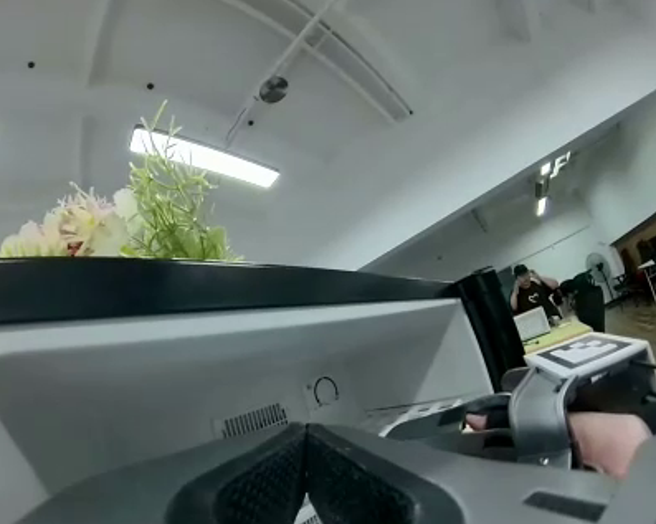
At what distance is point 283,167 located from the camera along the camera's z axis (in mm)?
3179

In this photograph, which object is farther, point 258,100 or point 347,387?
point 258,100

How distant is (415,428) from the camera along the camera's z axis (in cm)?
15.7

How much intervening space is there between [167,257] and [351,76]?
107.06 inches

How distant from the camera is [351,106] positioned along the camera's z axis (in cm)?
267.7

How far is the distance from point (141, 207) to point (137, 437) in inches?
8.48

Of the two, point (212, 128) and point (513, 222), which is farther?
point (513, 222)

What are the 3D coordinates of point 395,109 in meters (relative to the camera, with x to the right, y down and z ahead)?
(0.772, -1.710, 2.642)

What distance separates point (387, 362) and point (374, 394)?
0.056 m

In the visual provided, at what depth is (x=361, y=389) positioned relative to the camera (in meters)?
0.348

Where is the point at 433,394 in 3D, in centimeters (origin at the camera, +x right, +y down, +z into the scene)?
(13.7, 16.0, 27.6)

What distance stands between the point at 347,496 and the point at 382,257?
3064 mm

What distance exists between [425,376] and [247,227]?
3910 mm

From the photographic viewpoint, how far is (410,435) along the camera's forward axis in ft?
0.502

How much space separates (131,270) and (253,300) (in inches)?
1.75

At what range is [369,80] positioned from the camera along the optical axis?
224.0 cm

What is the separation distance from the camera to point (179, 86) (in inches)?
71.57

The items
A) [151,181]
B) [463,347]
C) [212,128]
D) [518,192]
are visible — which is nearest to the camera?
[151,181]

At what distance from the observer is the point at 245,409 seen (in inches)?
9.56

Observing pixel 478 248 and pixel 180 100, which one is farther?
pixel 478 248

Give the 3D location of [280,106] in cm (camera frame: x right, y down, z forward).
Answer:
(-45.6, -162.5, 241.0)

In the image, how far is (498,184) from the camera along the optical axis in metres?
2.195

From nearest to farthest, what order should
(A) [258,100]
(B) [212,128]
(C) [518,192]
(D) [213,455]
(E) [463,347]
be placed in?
(D) [213,455] < (E) [463,347] < (A) [258,100] < (B) [212,128] < (C) [518,192]
